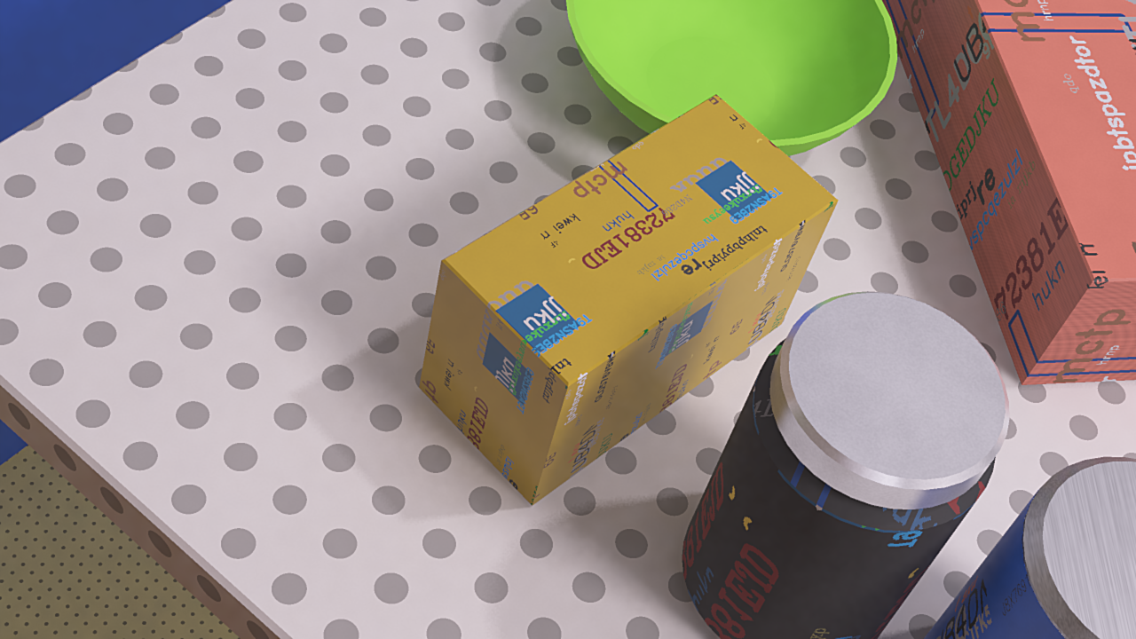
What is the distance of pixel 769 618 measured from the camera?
1.728 ft

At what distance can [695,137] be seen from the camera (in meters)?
0.587

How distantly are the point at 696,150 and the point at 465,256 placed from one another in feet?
0.318

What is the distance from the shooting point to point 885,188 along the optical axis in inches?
27.25

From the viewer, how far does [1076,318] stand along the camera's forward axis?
1.997 ft

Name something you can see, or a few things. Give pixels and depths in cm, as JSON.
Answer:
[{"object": "box", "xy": [619, 294], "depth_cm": 54.0}, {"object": "jar", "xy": [845, 471], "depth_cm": 46.3}]

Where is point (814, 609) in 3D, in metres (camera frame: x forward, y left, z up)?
(0.514, -0.075, -0.088)

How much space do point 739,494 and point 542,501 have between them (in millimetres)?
94

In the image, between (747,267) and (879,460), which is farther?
(747,267)

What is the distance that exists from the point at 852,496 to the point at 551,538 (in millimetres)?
134

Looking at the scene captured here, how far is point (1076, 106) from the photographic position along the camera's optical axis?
642 millimetres

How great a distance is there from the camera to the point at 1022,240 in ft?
2.092

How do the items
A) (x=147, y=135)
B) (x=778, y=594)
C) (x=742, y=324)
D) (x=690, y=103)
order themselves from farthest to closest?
1. (x=690, y=103)
2. (x=147, y=135)
3. (x=742, y=324)
4. (x=778, y=594)

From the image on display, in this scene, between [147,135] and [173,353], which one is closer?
[173,353]

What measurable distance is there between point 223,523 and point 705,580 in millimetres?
158

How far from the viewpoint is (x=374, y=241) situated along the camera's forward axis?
2.073 feet

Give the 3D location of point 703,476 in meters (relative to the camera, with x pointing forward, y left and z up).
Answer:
(0.595, -0.048, -0.055)

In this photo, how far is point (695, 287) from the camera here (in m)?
0.547
